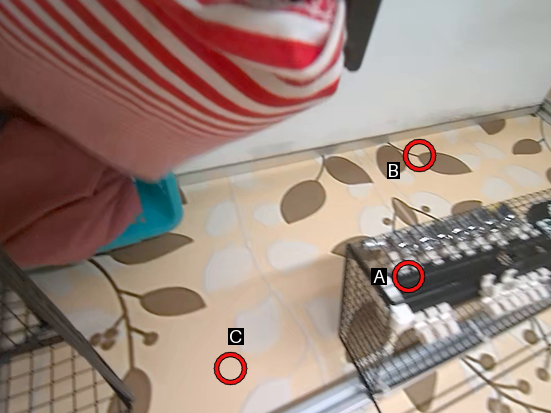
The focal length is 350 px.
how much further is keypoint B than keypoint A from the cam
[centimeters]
41.2 cm

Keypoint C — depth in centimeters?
42.4 cm

